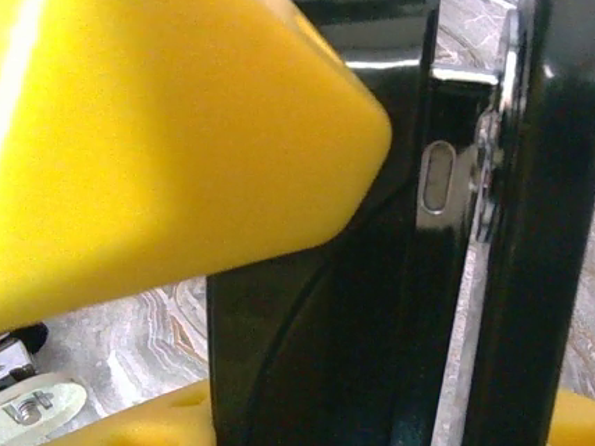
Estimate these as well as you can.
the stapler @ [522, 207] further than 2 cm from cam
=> yes
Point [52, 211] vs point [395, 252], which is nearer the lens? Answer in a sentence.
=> Looking at point [52, 211] and point [395, 252], what sits nearer the lens is point [52, 211].
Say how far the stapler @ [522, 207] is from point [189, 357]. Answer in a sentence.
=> Taking depth into account, the stapler @ [522, 207] and point [189, 357] are 24.4 cm apart.
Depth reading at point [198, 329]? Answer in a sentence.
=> The range from the camera to point [198, 329] is 28.2 cm.
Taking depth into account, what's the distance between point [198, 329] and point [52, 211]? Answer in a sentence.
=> The 3D distance between point [198, 329] and point [52, 211] comes to 25.4 cm.
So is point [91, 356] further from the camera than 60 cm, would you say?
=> no
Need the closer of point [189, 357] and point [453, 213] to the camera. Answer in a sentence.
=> Out of point [189, 357] and point [453, 213], closest to the camera is point [453, 213].
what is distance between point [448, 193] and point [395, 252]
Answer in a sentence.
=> The estimated distance from point [395, 252] to point [448, 193] is 0.9 cm.
